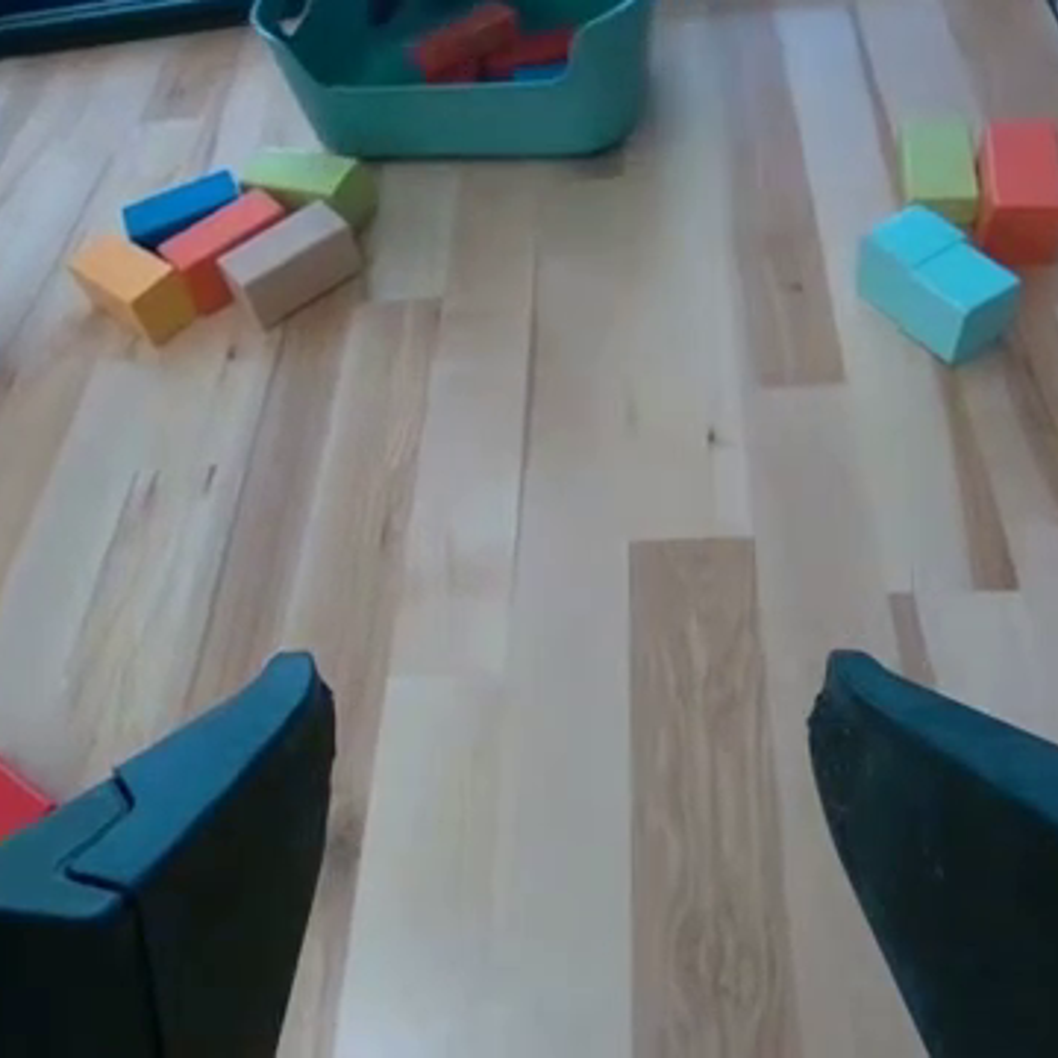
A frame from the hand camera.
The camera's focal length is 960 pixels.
- Filling the blank in 'the orange cube at pixel (1018,230) is to the ___ of the blue block at pixel (163,216)', which word makes it false, left or right?
= left
- Pushing the orange cube at pixel (1018,230) away from the blue block at pixel (163,216): right or left, camera view?
= right
